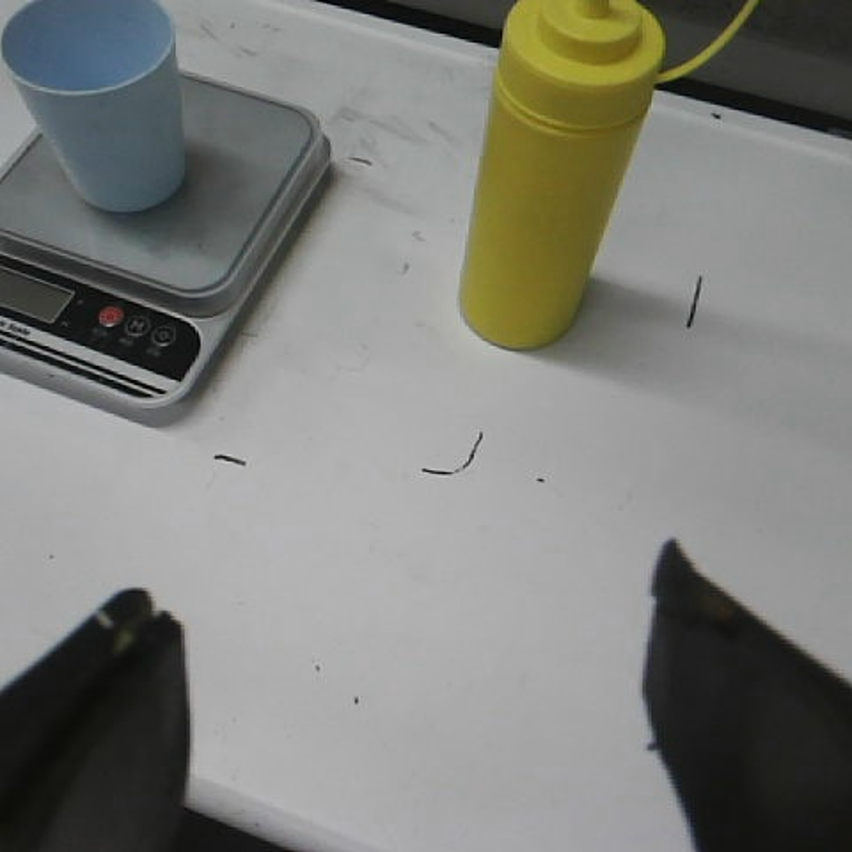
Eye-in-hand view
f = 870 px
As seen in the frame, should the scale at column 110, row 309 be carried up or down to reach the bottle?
up
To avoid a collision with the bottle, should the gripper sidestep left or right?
left
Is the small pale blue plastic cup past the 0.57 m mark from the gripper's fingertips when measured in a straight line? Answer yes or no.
no
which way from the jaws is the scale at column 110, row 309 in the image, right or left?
left
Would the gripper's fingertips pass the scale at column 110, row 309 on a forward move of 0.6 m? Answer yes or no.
yes
